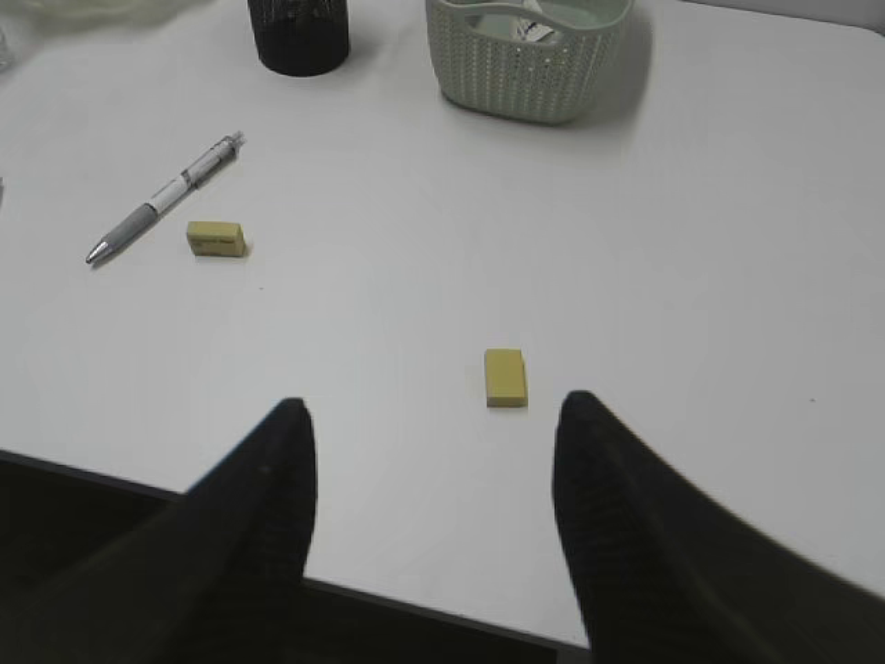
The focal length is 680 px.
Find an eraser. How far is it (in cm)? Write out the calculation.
Pixel: (504, 379)
Opposite edges: (506, 349), (506, 407)
Apparent span = 407 − 349 = 58 px
Actual span ≈ 3.4 cm
Depth = focal length × actual span ÷ apparent span = 680 × 3.4 ÷ 58 = 39.9 cm
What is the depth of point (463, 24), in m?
0.47
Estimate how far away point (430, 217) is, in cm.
46.5
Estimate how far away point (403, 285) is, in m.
0.43
